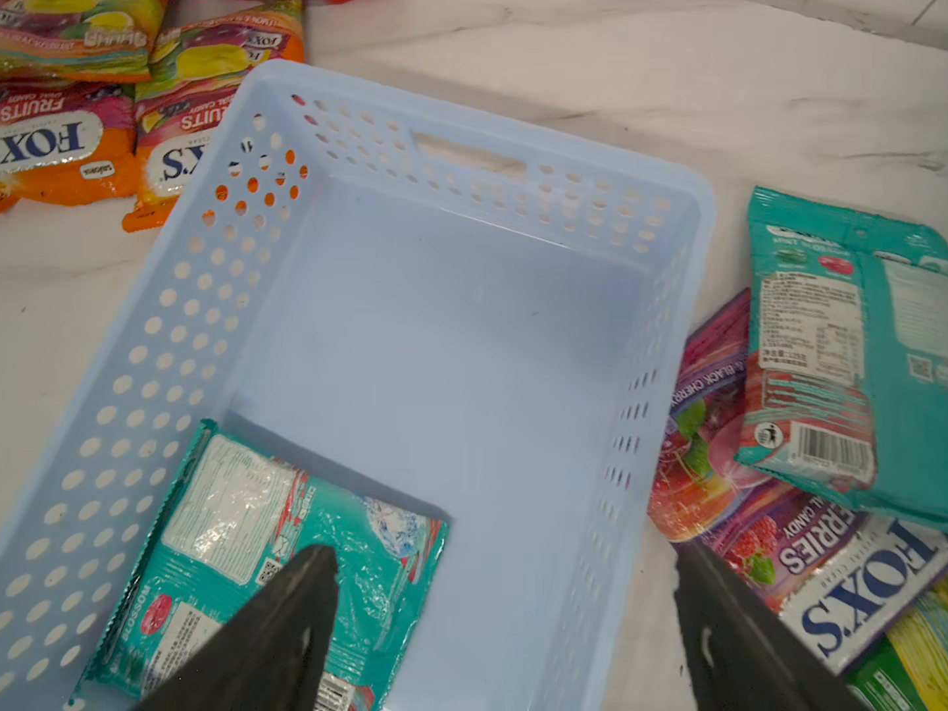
Robot self-check: advance 6 inches in gripper direction; still short of the purple bag near (835,565)? No.
Tell me the sideways offset of the purple bag near (835,565) relative to the end effector. Right by 6.3 inches.
Tell me the gap between the fingertips and the teal bag near (877,366). 9.1 inches.
